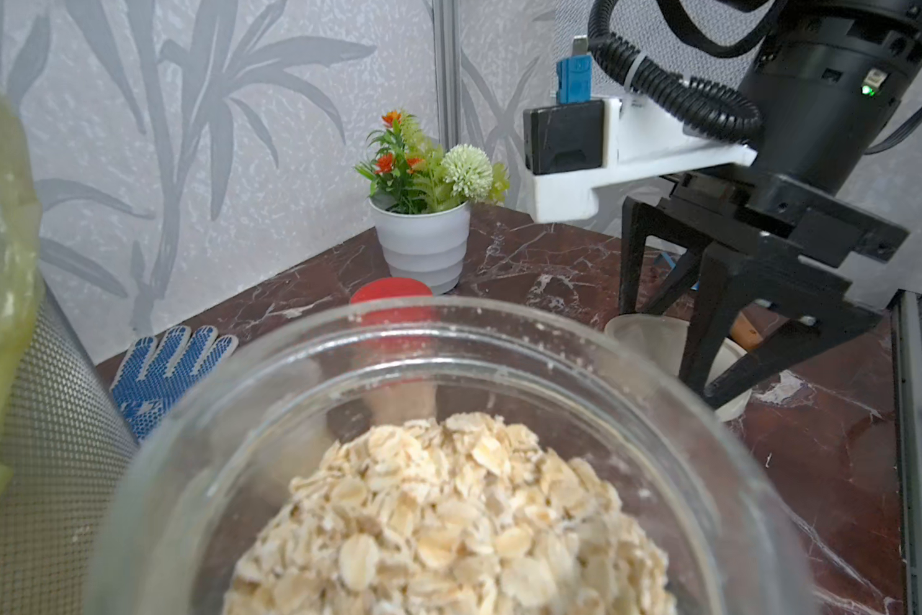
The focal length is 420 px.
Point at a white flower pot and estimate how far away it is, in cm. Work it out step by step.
Location: (425, 241)
Endpoints: (382, 248), (465, 248)
Size in pixels = 465 - 382 = 83 px
True size: about 10.5 cm
Distance = focal length * true size / size in pixels = 420 * 10.5 / 83 = 53.1 cm
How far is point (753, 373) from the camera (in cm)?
18.8
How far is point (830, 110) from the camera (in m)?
0.163
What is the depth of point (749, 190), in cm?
16.6
